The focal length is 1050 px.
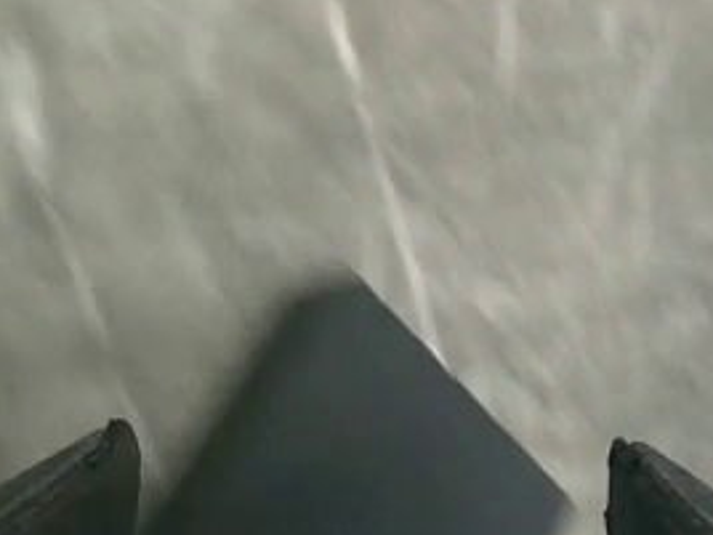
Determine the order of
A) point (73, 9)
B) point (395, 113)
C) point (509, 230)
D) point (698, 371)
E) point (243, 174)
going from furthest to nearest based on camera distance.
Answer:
point (698, 371) → point (509, 230) → point (395, 113) → point (243, 174) → point (73, 9)

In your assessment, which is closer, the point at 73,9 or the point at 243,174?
the point at 73,9

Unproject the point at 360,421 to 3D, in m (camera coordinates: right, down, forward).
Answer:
(0.001, 0.037, 0.245)

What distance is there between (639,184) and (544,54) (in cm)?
6.2

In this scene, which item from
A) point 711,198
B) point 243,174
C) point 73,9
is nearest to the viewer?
point 73,9

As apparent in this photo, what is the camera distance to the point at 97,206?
0.243 metres

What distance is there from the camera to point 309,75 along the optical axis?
29.1 centimetres

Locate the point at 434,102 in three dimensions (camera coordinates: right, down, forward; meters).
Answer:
(0.024, -0.050, 0.320)

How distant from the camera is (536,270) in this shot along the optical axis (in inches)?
13.17

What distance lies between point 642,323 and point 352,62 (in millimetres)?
143

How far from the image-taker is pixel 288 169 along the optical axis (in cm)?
28.0

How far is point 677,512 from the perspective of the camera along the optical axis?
0.111m

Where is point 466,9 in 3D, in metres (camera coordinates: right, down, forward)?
(0.036, -0.082, 0.338)

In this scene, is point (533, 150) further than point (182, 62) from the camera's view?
Yes

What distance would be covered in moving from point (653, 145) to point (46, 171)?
0.239 m

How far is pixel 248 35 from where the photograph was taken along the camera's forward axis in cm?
28.0

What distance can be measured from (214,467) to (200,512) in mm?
11

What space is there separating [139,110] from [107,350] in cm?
5.9

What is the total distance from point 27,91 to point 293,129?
0.072 meters

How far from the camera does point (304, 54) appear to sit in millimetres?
291

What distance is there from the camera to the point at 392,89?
31.0cm

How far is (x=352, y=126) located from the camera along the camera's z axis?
0.297 m
